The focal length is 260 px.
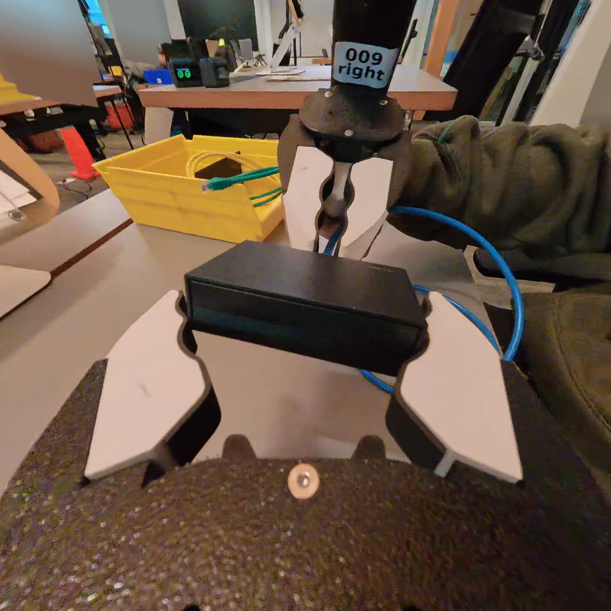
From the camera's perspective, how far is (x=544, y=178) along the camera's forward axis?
0.230 metres

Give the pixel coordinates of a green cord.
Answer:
[228, 183]

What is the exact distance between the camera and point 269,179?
52.5 cm

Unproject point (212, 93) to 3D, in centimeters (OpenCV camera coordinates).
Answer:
(-21.9, -49.9, 60.4)

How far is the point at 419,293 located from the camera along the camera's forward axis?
12.80 inches

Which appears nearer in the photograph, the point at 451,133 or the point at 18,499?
the point at 18,499

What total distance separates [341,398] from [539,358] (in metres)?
0.197

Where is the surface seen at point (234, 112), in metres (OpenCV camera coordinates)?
(-0.179, -0.487, 0.647)

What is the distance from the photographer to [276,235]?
43.8cm

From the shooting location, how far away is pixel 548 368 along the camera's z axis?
0.236 metres

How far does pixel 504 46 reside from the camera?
0.867 meters

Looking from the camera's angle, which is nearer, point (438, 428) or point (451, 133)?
point (438, 428)

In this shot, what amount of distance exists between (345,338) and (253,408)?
0.171m

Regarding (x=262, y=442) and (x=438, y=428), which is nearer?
(x=438, y=428)

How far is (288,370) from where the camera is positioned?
25.4 cm

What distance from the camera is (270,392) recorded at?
0.780ft

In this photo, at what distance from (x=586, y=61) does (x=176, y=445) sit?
13.820 feet

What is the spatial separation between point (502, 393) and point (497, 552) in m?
0.041

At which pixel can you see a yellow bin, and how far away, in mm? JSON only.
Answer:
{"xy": [185, 192], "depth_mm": 380}

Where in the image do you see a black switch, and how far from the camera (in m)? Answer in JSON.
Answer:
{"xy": [297, 297], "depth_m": 0.087}
